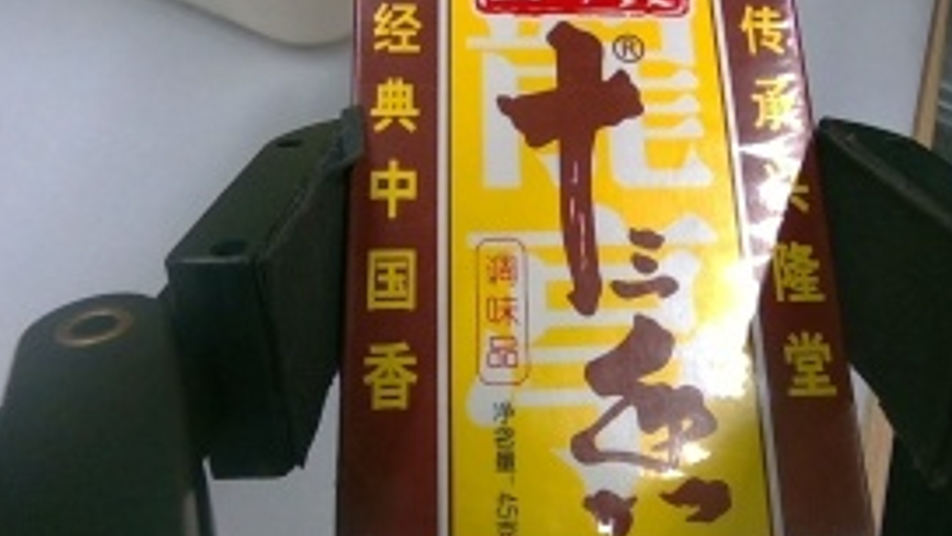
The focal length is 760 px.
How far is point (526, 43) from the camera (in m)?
0.09
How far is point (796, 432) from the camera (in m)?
0.08
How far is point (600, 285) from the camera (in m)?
0.08
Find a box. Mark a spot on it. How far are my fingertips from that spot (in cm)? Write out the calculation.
Where the fingertips would meet: pixel (568, 185), depth ≈ 10.8 cm
Box: pixel (600, 401), depth ≈ 7.8 cm
Forward = object depth - fingertip depth = 7.8 - 10.8 = -3.0 cm
Right of the fingertips ≈ 0.2 cm
Down from the fingertips ≈ 2.3 cm
Distance = sqrt(forward^2 + right^2 + down^2) = sqrt((-3.0)^2 + 0.2^2 + 2.3^2) = 3.8 cm
